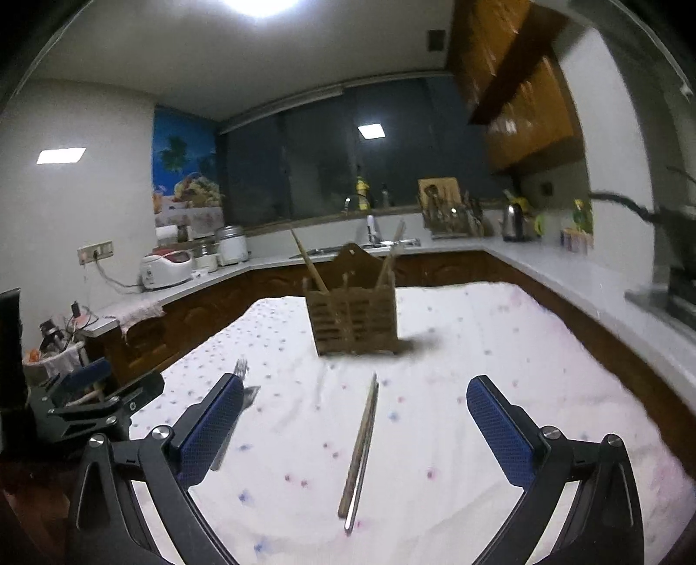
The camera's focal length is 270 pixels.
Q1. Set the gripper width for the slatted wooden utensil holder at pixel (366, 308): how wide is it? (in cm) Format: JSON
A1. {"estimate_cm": 14.6}

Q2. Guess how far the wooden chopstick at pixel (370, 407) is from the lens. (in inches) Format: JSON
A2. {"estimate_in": 12.3}

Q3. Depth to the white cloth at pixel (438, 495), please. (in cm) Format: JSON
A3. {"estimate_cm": 17.5}

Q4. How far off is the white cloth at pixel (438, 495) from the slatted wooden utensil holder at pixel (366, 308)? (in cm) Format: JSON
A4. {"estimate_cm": 30.2}

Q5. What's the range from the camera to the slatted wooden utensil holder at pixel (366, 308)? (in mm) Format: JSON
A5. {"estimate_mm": 431}

